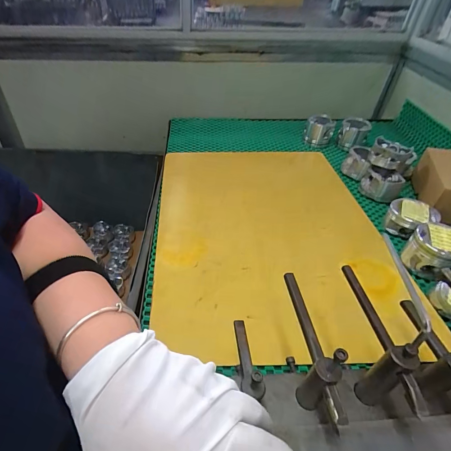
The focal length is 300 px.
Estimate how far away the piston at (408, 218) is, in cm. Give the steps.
Opposite edges: (384, 219), (440, 219)
Actual span: about 12.8 cm
Span in the image = 440 - 384 = 56 px
Depth = focal length * actual span / span in the image = 300 * 12.8 / 56 = 68.6 cm
